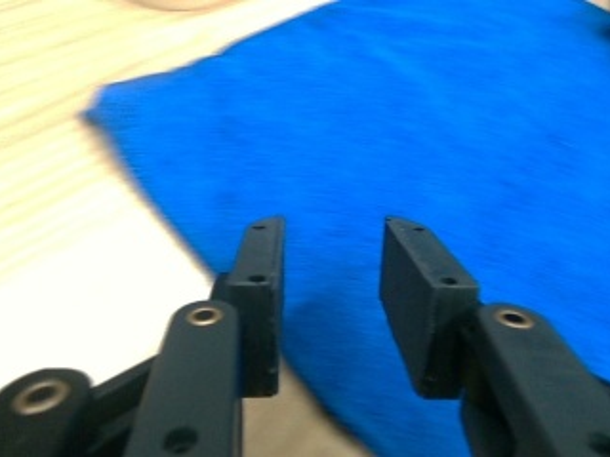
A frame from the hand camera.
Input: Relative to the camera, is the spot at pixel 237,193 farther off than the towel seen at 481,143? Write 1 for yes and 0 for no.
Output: 0
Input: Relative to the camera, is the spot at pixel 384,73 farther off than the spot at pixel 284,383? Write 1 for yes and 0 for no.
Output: 1
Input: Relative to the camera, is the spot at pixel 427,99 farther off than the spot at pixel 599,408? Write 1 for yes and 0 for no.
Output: 1
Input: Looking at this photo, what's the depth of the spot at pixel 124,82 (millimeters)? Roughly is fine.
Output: 171 mm.
